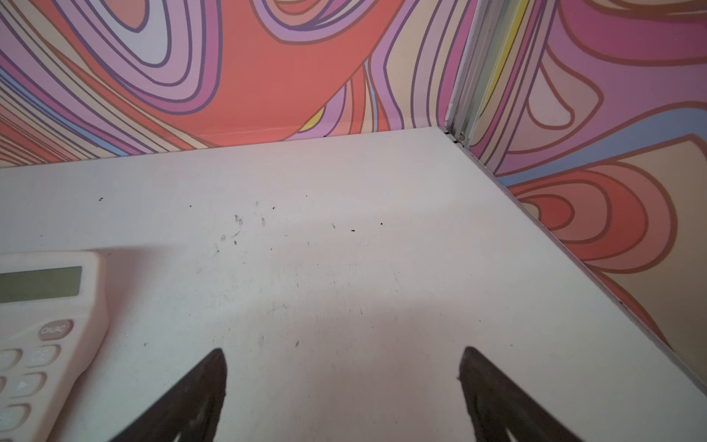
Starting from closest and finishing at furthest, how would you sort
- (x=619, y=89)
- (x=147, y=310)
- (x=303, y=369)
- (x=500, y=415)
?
(x=500, y=415) → (x=303, y=369) → (x=147, y=310) → (x=619, y=89)

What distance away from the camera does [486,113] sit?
38.8 cm

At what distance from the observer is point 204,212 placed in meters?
0.27

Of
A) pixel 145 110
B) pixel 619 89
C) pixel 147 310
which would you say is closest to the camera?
pixel 147 310

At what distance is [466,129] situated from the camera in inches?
16.54

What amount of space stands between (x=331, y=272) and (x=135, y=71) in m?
0.36

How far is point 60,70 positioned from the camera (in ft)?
1.02

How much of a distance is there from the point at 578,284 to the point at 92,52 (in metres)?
0.57

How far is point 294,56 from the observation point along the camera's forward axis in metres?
0.34

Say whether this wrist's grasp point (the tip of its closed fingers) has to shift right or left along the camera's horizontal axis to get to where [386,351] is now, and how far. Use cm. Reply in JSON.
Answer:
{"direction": "right", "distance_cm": 3.4}

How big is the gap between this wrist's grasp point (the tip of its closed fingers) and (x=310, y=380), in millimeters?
81

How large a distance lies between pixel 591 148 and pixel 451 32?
0.754ft

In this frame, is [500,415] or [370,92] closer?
[500,415]

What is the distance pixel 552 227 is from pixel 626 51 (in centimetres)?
16.9

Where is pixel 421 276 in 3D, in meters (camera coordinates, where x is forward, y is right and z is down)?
(0.210, 0.070, 0.045)

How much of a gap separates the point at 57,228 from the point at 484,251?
421 millimetres

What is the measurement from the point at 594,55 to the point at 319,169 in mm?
299

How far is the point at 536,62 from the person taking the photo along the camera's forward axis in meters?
0.30

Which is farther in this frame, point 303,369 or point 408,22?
point 408,22

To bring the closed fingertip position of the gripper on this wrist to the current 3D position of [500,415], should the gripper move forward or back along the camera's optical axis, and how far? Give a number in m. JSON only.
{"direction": "back", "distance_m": 0.023}

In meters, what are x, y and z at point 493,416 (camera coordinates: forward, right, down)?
(0.076, 0.048, 0.057)

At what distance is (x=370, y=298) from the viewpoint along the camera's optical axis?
7.75 inches

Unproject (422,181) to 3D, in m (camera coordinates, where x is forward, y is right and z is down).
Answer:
(0.302, 0.102, -0.045)

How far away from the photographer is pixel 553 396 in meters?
0.15

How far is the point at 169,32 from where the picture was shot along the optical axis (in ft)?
1.01

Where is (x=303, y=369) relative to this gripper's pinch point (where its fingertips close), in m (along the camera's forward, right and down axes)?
(0.069, -0.022, 0.042)

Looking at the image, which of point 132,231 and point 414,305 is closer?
point 414,305
